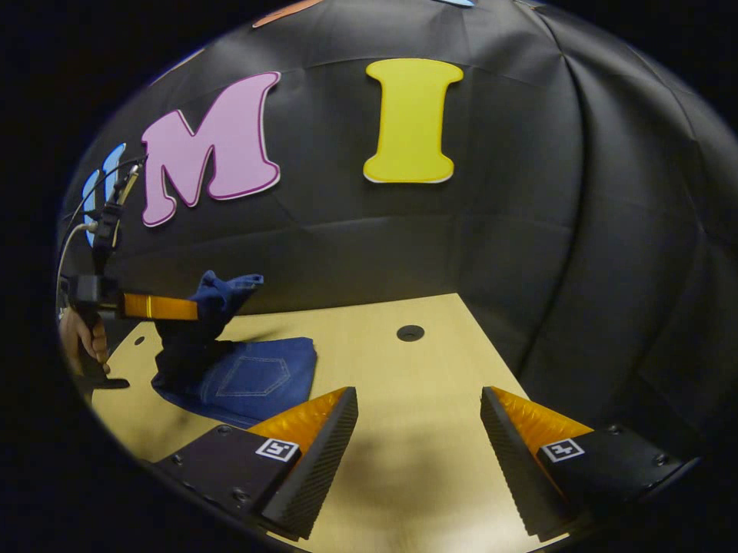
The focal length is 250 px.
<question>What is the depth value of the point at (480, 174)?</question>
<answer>roughly 39.9 cm</answer>
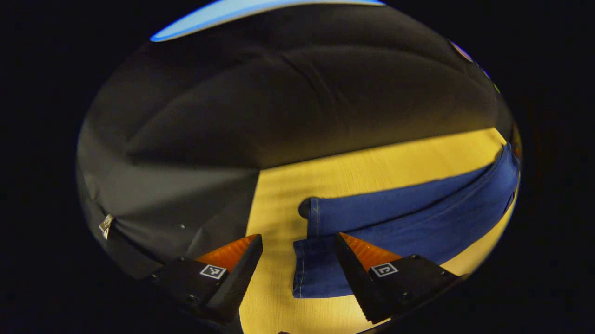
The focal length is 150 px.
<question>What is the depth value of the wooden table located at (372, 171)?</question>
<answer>roughly 30.6 cm</answer>
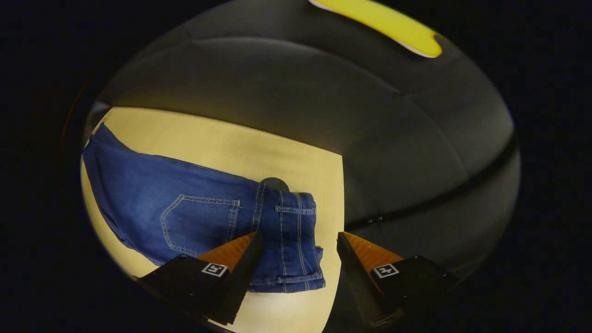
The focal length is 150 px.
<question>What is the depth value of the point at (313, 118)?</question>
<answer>roughly 23.4 cm</answer>
